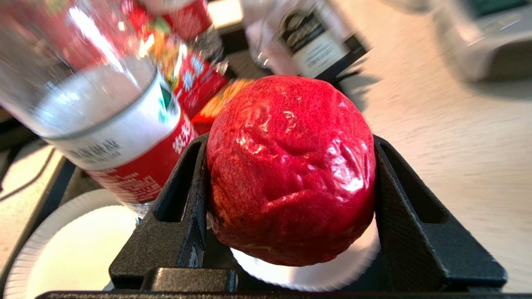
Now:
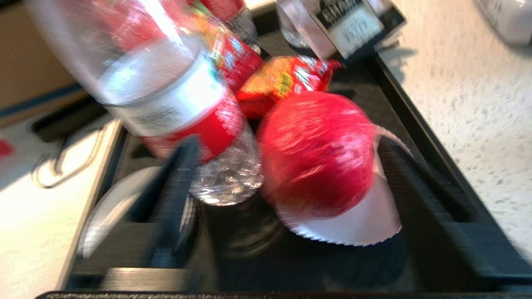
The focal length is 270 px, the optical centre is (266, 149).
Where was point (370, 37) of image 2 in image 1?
[331, 63]
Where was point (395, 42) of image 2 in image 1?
[356, 69]
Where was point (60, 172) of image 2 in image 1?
[2, 190]
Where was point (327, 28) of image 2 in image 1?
[290, 51]
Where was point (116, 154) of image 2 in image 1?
[67, 171]
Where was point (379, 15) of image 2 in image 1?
[341, 43]
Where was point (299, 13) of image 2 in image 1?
[263, 33]
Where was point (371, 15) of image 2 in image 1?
[333, 42]
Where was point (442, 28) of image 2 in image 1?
[403, 58]
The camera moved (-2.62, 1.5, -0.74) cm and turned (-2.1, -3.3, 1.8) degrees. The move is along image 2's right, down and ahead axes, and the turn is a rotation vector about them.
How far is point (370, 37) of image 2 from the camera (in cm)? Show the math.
In image 1: (331, 63)
Lens distortion: small
Without the rotation = (331, 63) rotated by (2.1, 3.3, -1.8) degrees = (346, 48)
Parallax in x = 346 - 370 = -24 px
Pixels from centre = 346 - 266 = 80 px
Depth = (focal length · move right - pixels from centre · move ahead) / parallax = (270 · (-2.62) - 80 · (-0.74)) / (-24) = (-707.4 - (-59.2)) / (-24) = -648.2 / (-24) = 27.0 cm
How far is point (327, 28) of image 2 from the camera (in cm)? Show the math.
In image 1: (290, 51)
Lens distortion: small
Without the rotation = (290, 51) rotated by (2.1, 3.3, -1.8) degrees = (303, 38)
Parallax in x = 303 - 327 = -24 px
Pixels from centre = 303 - 266 = 37 px
Depth = (focal length · move right - pixels from centre · move ahead) / parallax = (270 · (-2.62) - 37 · (-0.74)) / (-24) = (-707.4 - (-27.38)) / (-24) = -680.02 / (-24) = 28.3 cm
